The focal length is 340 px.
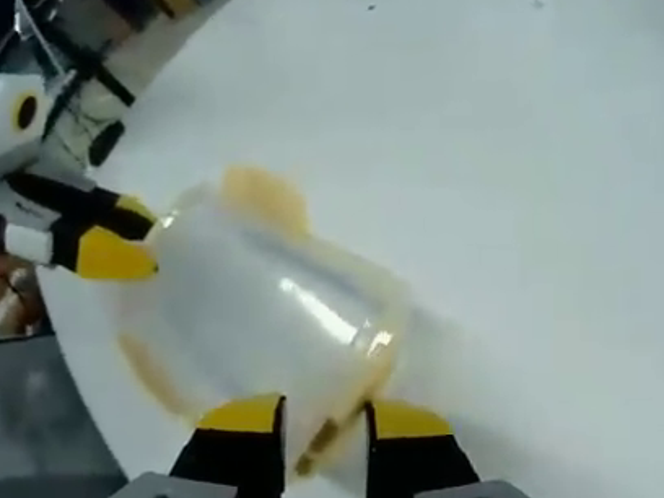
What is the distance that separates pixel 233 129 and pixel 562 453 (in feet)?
1.342

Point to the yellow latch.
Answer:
[336, 435]

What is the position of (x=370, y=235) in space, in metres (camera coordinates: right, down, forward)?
(0.026, -0.009, 0.232)

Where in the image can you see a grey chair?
(23, 438)

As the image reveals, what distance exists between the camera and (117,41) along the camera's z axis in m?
3.664

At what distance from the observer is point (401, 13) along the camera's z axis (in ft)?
1.105

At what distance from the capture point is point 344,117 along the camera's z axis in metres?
0.292

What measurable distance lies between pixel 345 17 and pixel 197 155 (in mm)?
266

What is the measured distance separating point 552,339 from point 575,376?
0.026 meters

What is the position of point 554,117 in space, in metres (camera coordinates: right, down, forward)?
(0.168, -0.096, 0.207)

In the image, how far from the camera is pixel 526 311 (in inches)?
6.70

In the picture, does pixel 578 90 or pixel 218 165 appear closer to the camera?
pixel 578 90

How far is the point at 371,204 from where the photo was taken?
24.3cm

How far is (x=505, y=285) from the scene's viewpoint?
0.181m

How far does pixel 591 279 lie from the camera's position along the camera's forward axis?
158mm

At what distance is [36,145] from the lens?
175 millimetres

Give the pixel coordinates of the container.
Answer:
[267, 300]

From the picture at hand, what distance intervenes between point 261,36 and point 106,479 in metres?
0.620

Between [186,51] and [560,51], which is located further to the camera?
[186,51]

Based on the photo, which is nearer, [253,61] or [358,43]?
[358,43]
